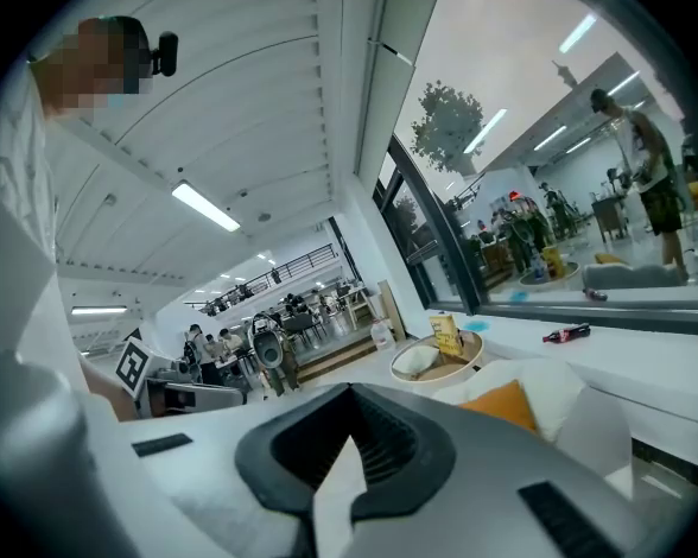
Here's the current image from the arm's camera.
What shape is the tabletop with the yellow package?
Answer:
The tabletop is round.
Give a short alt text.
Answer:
Fisheye gripper view of a busy white workspace
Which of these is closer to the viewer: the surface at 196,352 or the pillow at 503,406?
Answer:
pillow at 503,406
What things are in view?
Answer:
In view are a gripper, cushions, a round table with a yellow package, a bottle on a ledge, large windows, ceiling lights and several people.
